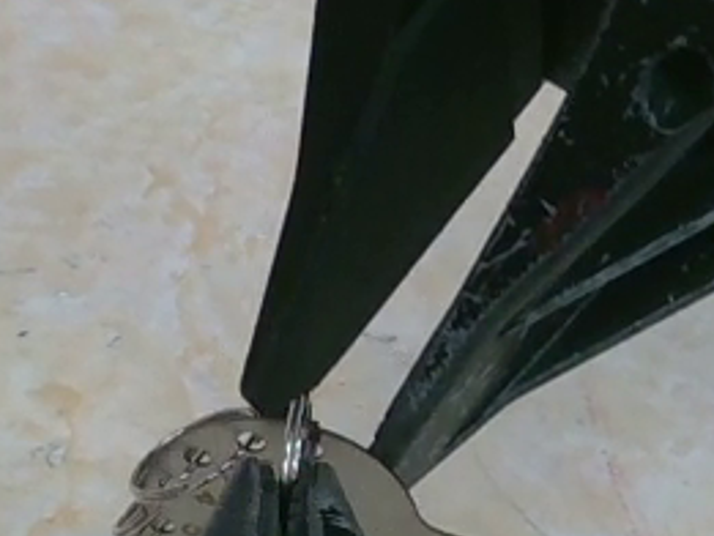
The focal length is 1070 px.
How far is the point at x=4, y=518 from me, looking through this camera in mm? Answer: 315 mm
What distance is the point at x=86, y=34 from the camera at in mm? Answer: 574 mm
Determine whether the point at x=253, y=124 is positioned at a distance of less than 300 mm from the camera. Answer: no
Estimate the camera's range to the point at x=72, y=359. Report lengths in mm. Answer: 373 mm
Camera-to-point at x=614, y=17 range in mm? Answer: 124 mm
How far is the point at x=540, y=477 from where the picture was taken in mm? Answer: 344 mm
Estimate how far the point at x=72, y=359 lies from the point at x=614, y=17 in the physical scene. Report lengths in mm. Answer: 287 mm
